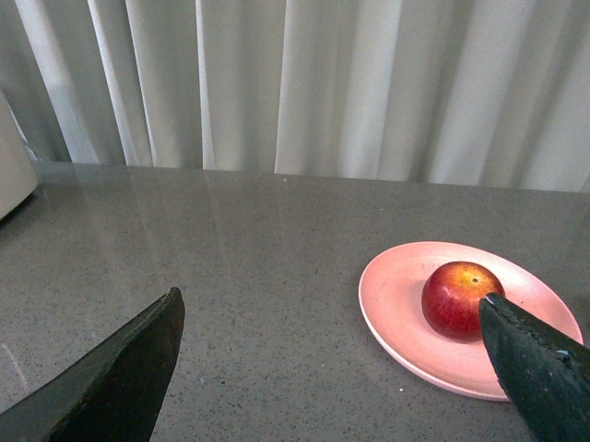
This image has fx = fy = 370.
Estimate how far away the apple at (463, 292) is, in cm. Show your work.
True size ≈ 8.0 cm
Edges: (440, 333), (479, 264)
Size in the image = √((479 − 440)² + (333 − 264)²) = 79 px
Distance from the camera = focal length × true size ÷ size in the image = 370 × 8.0 ÷ 79 = 37.5 cm
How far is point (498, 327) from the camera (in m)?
0.09
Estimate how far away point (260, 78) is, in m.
0.68
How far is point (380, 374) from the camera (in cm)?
35.3
